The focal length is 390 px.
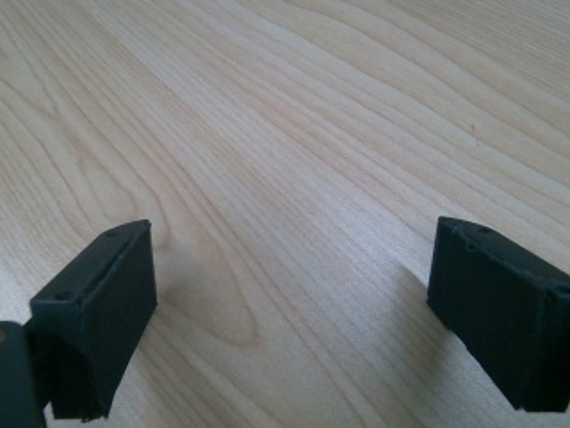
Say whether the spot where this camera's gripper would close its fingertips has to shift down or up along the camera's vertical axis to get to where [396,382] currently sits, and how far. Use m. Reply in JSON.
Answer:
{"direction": "down", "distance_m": 0.036}

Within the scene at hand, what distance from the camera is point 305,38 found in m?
0.162

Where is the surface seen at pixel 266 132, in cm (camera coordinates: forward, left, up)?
(13.5, 0.7, 2.8)

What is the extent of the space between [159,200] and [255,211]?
31 millimetres

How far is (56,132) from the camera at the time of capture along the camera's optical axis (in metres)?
0.131

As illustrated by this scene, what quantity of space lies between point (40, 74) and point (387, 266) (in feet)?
0.480

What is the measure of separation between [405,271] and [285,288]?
0.035 m

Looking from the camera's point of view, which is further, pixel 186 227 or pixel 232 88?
pixel 232 88

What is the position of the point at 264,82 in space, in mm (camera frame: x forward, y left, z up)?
(148, 8, 50)

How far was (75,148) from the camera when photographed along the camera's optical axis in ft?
0.419

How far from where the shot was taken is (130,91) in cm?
14.2

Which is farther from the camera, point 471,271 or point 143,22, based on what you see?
point 143,22

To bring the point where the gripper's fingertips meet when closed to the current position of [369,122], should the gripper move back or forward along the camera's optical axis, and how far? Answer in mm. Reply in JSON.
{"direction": "forward", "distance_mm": 28}

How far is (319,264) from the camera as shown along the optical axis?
0.112m

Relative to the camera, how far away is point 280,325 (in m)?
0.103

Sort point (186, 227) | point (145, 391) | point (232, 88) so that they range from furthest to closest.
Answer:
point (232, 88) > point (186, 227) > point (145, 391)

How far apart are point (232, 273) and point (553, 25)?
0.175 m

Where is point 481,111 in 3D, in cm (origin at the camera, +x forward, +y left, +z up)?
(14.6, -7.2, 3.8)

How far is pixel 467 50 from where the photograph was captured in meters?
0.162

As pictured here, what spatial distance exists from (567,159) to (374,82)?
70mm

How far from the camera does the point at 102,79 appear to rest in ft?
0.475

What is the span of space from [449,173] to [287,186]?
54 mm

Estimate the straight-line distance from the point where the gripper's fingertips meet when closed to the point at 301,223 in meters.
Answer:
0.008

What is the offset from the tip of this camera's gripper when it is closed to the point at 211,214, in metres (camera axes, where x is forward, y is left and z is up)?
(0.006, 0.025, 0.006)

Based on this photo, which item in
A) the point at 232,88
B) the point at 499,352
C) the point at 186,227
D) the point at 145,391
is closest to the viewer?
the point at 499,352

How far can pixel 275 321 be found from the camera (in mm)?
104

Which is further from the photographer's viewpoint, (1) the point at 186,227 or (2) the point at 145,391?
(1) the point at 186,227
